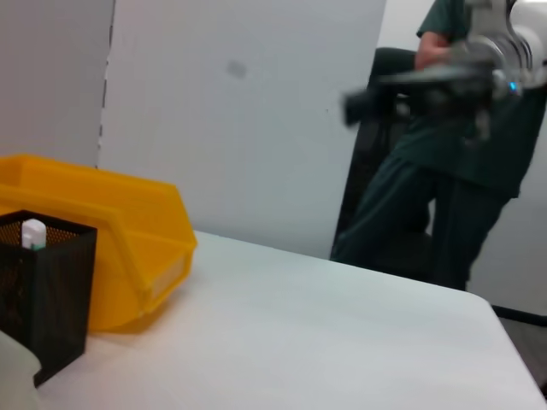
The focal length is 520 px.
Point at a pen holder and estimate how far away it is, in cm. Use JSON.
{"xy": [46, 282], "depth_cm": 36.5}
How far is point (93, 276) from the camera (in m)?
0.451
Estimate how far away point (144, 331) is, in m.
0.489
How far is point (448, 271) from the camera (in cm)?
153.5
